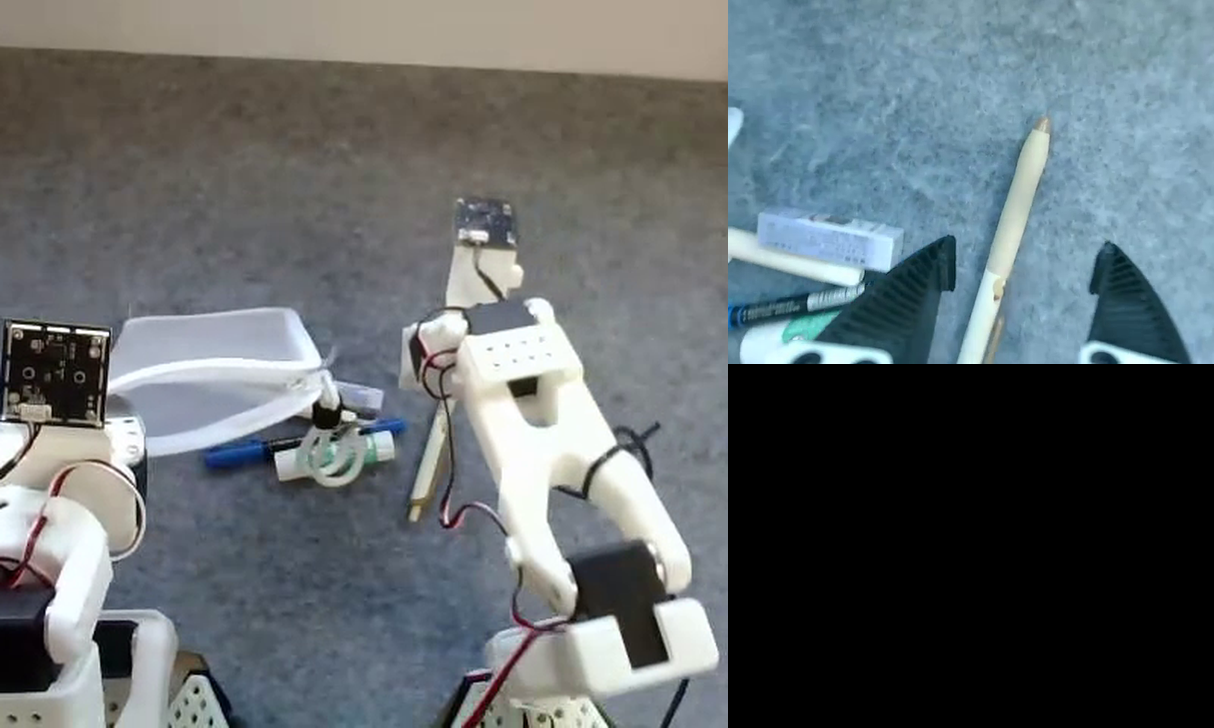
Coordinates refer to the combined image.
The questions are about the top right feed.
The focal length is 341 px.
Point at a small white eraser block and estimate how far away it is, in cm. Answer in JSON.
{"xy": [830, 236], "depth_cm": 15.0}
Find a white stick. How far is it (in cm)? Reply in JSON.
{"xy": [785, 259], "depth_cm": 15.4}
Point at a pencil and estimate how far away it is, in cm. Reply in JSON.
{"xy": [1016, 216], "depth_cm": 14.9}
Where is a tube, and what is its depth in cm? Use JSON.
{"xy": [770, 337], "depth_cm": 15.9}
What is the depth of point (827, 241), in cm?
15.1
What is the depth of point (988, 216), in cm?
15.6
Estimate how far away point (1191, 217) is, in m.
0.15
